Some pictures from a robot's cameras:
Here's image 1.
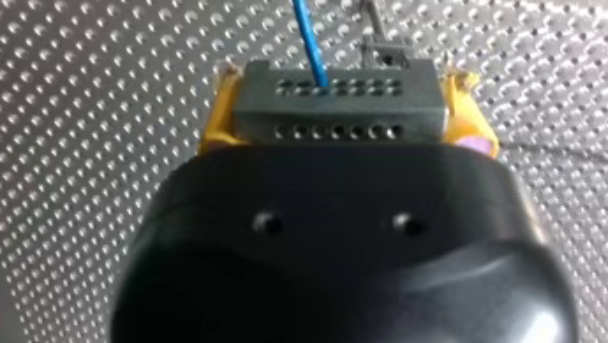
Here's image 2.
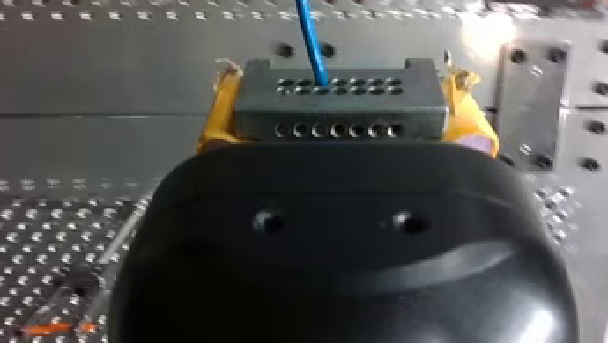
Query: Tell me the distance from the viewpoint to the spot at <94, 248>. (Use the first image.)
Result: 55.1 centimeters
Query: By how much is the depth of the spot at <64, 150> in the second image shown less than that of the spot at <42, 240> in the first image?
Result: 13.4 centimeters
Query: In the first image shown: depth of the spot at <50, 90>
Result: 45.9 centimeters
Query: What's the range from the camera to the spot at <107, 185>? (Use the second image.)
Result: 42.2 centimeters
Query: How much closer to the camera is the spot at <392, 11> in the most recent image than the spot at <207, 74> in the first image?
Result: 6.5 centimeters
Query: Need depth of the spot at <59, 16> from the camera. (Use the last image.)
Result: 38.2 centimeters
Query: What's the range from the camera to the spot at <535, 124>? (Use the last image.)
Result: 40.7 centimeters
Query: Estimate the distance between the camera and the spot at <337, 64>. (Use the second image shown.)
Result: 39.5 centimeters
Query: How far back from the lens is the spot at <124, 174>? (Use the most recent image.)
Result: 42.0 centimeters
